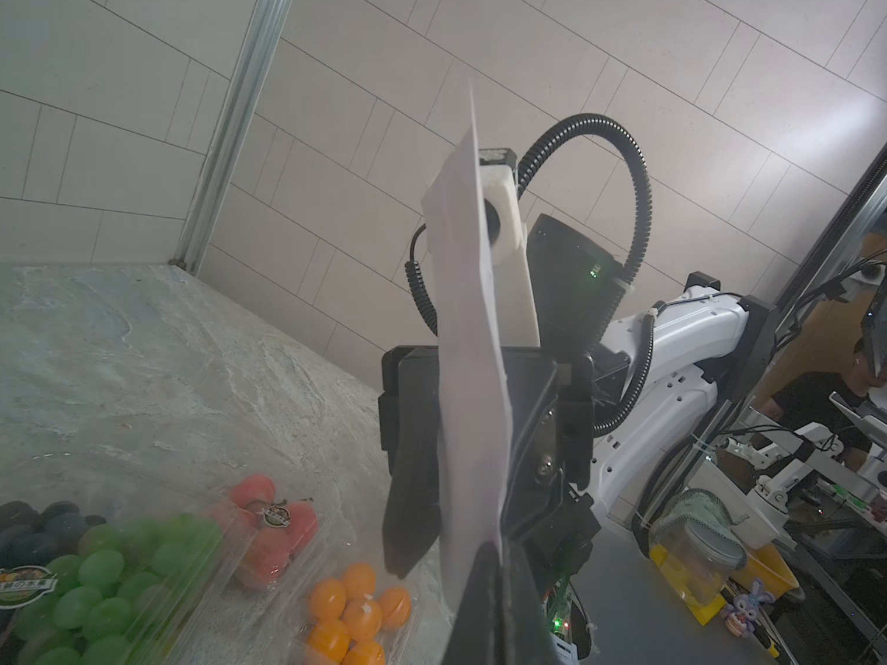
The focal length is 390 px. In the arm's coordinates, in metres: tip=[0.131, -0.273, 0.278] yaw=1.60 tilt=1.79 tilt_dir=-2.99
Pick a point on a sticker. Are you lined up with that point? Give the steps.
Sticker: at (277, 515)
Going straight down, the gripper lands: below the image
Offset right in the image ≈ -0.106 m
Offset up in the image ≈ 0.221 m
Image right, in the arm's axes = (cos(yaw), sin(yaw)) = (cos(1.60), sin(1.60)) = (-0.029, 1.000)
Image up, in the arm's axes = (-sin(yaw), cos(yaw)) = (-1.000, -0.029)
Move = offset right × image right + offset up × image up = -0.106 × (-0.029, 1.000) + 0.221 × (-1.000, -0.029) = (-0.218, -0.112) m
Goal = tip + move = (0.131, -0.273) + (-0.218, -0.112) = (-0.087, -0.385) m
Distance to move = √((-0.218)² + (-0.112)²) = 0.245 m
Lined up (within 0.02 m)? 0.245 ≥ 0.02, so no
